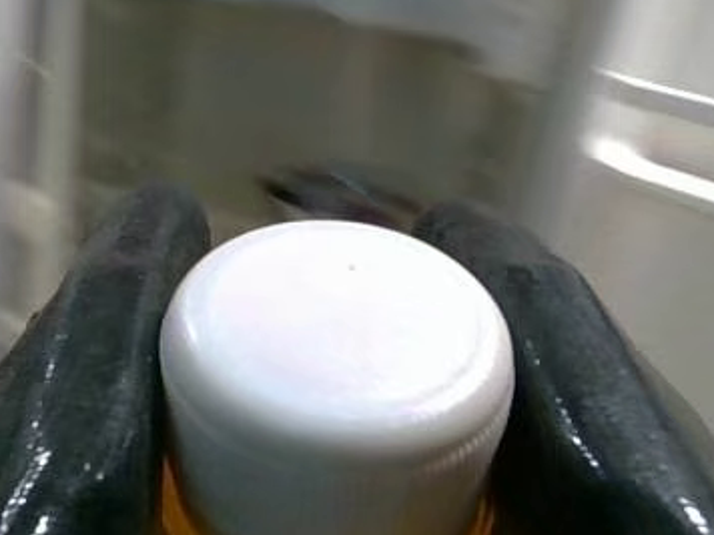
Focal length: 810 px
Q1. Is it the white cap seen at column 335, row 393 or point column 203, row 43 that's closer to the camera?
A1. the white cap seen at column 335, row 393

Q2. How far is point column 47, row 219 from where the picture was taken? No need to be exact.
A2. about 71 cm

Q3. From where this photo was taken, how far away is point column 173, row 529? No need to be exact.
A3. about 7 cm

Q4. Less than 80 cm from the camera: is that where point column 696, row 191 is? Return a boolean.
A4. true

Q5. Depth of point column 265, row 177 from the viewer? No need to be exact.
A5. about 80 cm

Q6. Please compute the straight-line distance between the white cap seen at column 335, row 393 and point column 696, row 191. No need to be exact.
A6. about 47 cm

